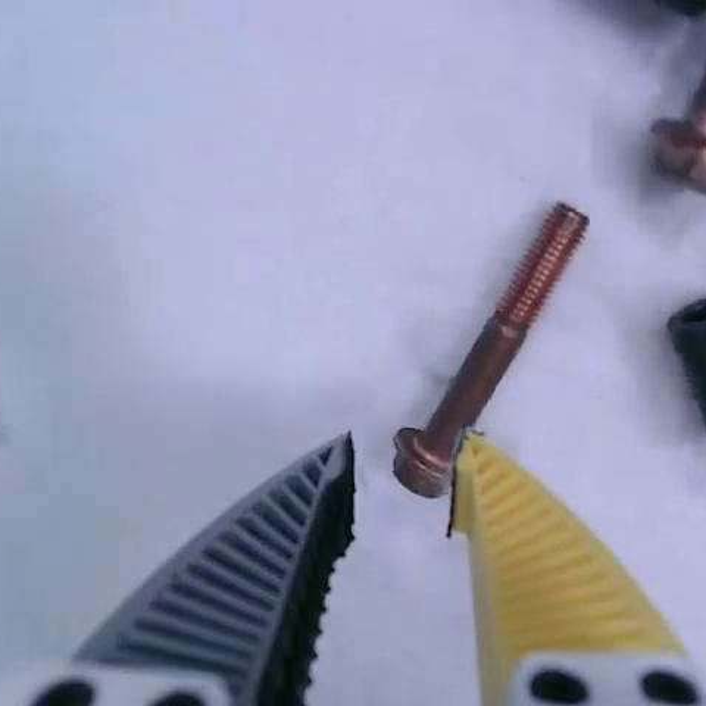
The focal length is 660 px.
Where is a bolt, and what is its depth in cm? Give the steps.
Position in the image: (497, 336)
Opposite edges: (407, 488), (561, 204)
Apparent size = sqrt((561 - 407)^2 + (488 - 204)^2) = 323 px
Real size: about 7.5 cm
Distance = focal length * real size / apparent size = 660 * 7.5 / 323 = 15.3 cm
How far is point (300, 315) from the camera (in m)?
0.17
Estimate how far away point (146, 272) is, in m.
0.17
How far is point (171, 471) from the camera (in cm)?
18.8
